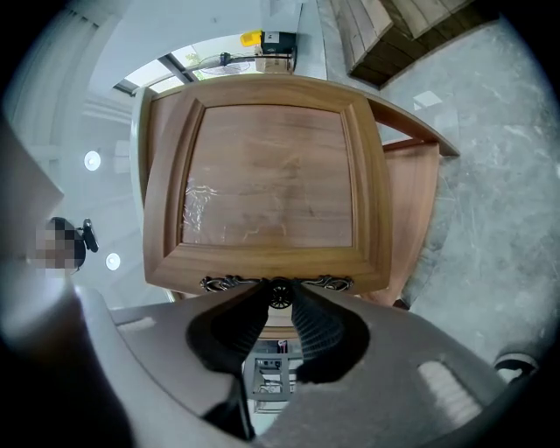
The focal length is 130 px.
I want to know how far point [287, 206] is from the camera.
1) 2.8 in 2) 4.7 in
2

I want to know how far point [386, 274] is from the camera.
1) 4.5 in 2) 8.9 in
1

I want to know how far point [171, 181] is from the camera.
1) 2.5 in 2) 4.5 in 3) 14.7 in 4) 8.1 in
2

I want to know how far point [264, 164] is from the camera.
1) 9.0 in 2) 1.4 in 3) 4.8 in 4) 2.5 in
3

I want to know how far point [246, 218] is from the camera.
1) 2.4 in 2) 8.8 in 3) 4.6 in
3

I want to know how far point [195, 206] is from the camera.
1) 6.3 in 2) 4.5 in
2

